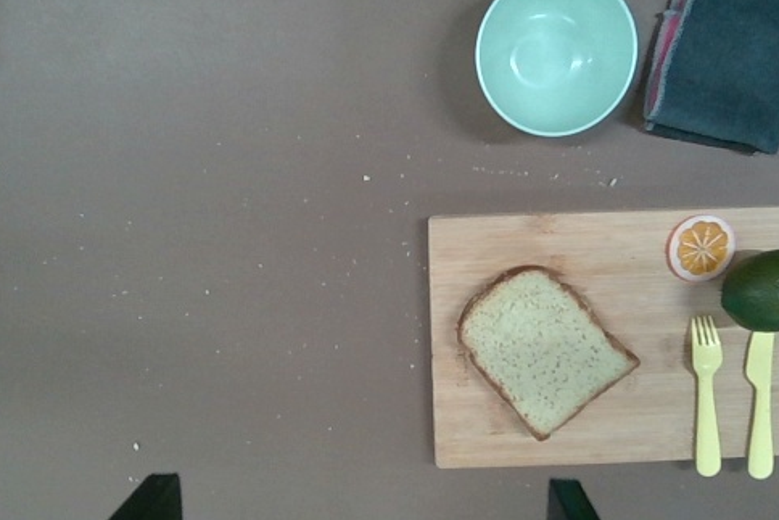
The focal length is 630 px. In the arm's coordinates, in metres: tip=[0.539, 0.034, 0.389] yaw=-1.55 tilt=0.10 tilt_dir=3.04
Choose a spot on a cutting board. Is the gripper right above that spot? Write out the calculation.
Cutting board: pixel (609, 255)
Where the gripper would land: (399, 239)
Offset right in the image ≈ 0.181 m
Offset up in the image ≈ -0.013 m
Image right, in the arm's axes = (cos(yaw), sin(yaw)) = (cos(-1.55), sin(-1.55)) = (0.021, -1.000)
Image up, in the arm's axes = (-sin(yaw), cos(yaw)) = (1.000, 0.021)
Move = offset right × image right + offset up × image up = 0.181 × (0.021, -1.000) + (-0.013) × (1.000, 0.021) = (-0.009, -0.181) m
Target = tip + move = (0.539, 0.034) + (-0.009, -0.181) = (0.530, -0.147) m
Distance to move = √((-0.009)² + (-0.181)²) = 0.181 m
Lined up (within 0.02 m)? 0.181 ≥ 0.02, so no
